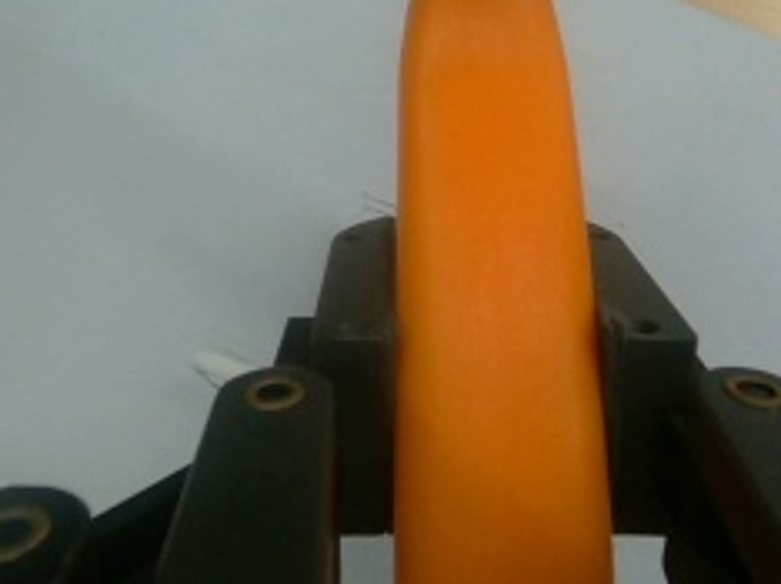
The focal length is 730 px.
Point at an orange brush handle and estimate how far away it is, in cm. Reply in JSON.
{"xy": [502, 472], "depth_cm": 7.5}
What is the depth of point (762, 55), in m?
0.250
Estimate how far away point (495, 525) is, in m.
0.072
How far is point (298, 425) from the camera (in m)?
0.066
